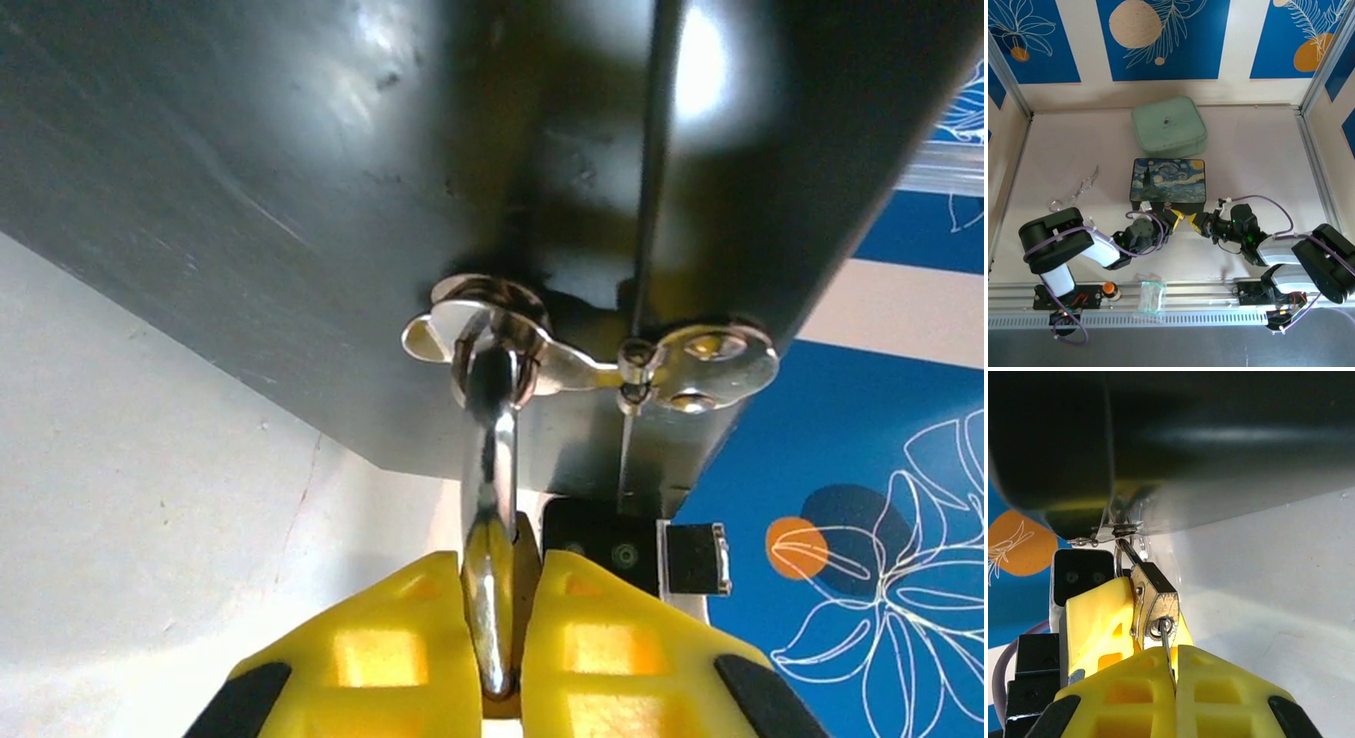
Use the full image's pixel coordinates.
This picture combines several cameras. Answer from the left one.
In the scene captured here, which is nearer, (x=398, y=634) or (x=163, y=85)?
(x=163, y=85)

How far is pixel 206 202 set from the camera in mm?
61

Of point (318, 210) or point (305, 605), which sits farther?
point (305, 605)

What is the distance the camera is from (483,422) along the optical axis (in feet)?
0.205

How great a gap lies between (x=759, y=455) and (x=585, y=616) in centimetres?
64.4

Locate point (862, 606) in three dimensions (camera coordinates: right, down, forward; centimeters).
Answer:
(36.5, 23.5, 58.9)

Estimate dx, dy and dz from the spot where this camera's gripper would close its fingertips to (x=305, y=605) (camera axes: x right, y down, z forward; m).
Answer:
(-0.058, 0.037, 0.088)

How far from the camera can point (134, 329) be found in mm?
104

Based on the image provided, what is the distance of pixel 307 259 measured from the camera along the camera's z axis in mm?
68

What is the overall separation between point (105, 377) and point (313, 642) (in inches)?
2.49

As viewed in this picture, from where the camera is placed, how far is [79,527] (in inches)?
3.97

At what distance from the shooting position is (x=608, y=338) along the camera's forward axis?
0.235 ft

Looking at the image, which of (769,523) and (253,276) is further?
(769,523)

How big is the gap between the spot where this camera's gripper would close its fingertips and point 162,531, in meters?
0.072

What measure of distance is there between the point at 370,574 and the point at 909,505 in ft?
2.007

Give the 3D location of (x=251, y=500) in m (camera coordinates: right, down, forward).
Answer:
(-0.059, 0.032, 0.146)

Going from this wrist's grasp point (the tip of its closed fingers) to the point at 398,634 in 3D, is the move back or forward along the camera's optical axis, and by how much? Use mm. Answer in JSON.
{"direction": "back", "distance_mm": 22}

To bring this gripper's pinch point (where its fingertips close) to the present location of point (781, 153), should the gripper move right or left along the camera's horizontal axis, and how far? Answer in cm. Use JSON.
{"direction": "right", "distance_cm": 2.0}

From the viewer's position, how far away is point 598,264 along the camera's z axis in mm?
60

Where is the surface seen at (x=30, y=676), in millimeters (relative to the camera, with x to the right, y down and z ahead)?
(-75, 50, 97)

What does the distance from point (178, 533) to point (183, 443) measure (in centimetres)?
2.0

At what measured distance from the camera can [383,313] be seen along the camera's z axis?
7.8 cm

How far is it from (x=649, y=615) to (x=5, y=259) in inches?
3.81

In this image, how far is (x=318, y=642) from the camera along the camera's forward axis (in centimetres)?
6.7

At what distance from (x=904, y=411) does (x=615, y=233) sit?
728mm

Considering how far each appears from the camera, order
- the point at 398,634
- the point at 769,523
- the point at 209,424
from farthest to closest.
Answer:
the point at 769,523, the point at 209,424, the point at 398,634

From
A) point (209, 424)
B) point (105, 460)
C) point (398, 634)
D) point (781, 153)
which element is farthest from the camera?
point (209, 424)
